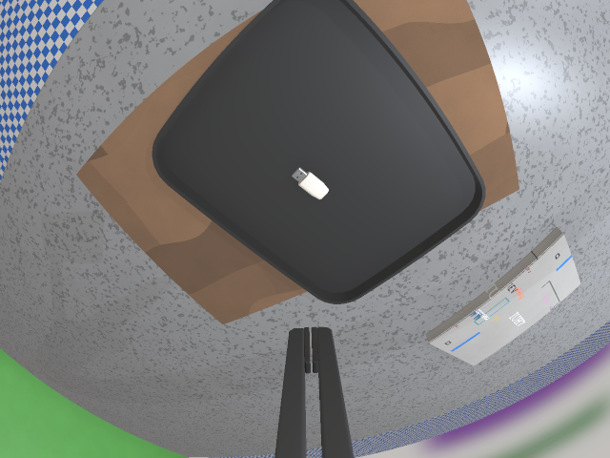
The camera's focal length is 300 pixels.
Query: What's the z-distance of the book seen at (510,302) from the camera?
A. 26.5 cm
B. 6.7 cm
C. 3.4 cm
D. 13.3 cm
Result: A
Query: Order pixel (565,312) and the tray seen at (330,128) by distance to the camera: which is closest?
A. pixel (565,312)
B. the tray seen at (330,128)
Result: B
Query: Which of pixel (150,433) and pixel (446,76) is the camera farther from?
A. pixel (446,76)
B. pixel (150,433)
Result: B
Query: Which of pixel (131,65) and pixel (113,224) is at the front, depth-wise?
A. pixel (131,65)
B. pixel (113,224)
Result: A
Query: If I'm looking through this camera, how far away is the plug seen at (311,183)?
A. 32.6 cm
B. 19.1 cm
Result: B
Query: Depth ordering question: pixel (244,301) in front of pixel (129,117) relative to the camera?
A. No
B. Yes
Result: A
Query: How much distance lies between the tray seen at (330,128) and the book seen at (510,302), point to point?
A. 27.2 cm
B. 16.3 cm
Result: A
